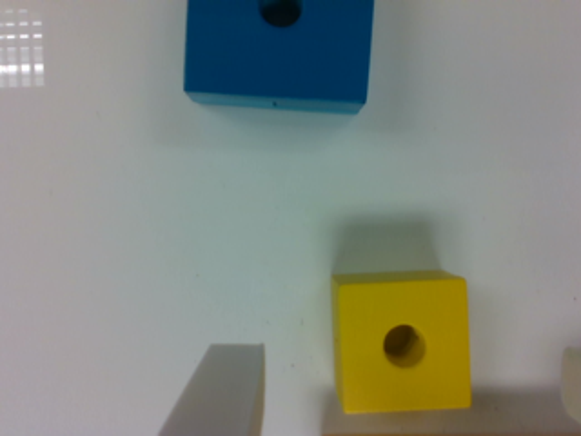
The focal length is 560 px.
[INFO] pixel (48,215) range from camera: 230mm
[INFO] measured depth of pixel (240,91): 202mm
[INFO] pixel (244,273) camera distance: 233mm
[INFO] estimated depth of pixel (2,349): 231mm
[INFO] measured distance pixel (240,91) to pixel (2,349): 144mm
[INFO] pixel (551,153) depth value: 235mm
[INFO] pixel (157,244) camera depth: 232mm
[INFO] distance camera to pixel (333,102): 206mm
